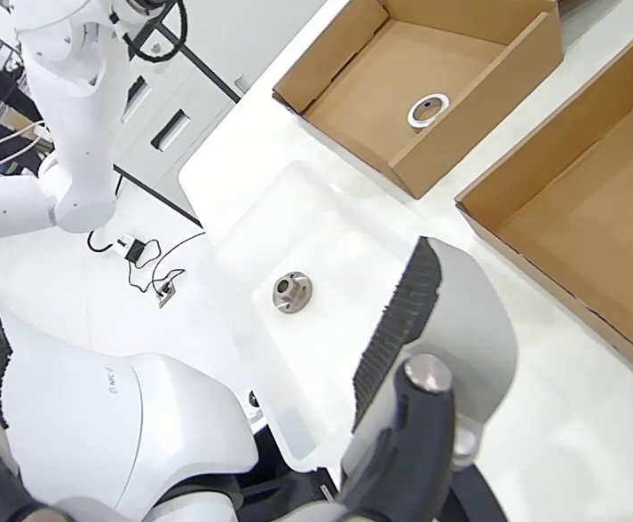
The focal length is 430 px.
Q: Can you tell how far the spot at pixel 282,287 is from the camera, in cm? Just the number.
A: 56.0
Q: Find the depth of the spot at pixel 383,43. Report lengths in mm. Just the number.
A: 691
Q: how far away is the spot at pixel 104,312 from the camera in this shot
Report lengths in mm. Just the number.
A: 2386
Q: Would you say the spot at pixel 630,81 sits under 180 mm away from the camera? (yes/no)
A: no
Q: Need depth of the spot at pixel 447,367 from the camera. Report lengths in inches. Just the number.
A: 3.4
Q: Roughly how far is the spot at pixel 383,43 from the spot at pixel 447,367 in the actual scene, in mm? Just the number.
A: 704
